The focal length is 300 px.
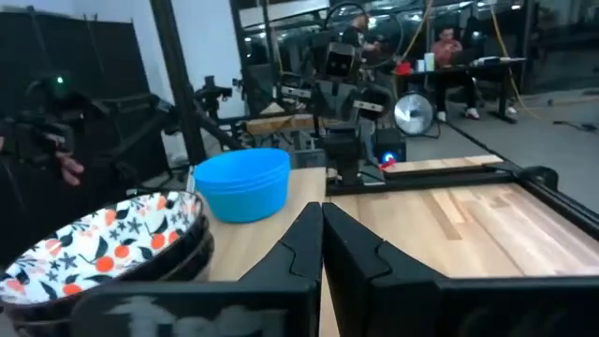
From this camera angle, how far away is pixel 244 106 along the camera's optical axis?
2288 millimetres

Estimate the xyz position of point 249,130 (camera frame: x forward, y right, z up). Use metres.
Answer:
(1.870, -0.296, 0.220)

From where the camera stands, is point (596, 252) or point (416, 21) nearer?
point (596, 252)

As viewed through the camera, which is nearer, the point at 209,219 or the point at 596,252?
the point at 209,219

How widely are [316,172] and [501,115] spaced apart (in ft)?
17.12

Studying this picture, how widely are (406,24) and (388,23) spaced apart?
263 mm

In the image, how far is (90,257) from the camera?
8.89 inches

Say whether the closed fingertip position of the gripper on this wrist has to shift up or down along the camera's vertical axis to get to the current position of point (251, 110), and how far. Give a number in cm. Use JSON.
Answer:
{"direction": "up", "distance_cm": 41.1}

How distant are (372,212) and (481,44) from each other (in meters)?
5.11

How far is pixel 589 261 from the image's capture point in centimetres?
42.5

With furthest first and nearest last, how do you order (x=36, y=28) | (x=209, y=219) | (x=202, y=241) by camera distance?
(x=36, y=28) → (x=209, y=219) → (x=202, y=241)

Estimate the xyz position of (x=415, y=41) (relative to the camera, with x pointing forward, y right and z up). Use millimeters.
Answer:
(4537, 1754, 1869)

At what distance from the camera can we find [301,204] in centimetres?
38.5

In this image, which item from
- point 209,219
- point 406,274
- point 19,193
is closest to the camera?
point 406,274

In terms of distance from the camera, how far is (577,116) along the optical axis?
13.206ft

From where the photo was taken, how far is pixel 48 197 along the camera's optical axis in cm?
196.0

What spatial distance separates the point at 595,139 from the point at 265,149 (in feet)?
14.14

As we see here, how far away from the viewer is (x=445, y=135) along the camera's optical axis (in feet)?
13.67

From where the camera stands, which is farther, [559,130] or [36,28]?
[559,130]

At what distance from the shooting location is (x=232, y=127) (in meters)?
1.95

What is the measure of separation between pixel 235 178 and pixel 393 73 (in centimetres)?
448.6

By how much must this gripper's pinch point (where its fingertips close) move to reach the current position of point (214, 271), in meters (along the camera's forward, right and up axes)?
(0.171, -0.087, -0.078)

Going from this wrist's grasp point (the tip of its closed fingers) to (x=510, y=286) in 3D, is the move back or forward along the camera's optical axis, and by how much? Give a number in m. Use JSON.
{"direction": "back", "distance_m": 0.074}

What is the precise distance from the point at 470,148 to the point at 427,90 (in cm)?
134.7

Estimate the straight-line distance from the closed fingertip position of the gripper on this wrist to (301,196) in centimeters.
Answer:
29.7

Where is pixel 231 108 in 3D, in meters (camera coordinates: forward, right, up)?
(2.237, -0.485, 0.429)

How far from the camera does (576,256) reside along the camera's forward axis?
0.44 m
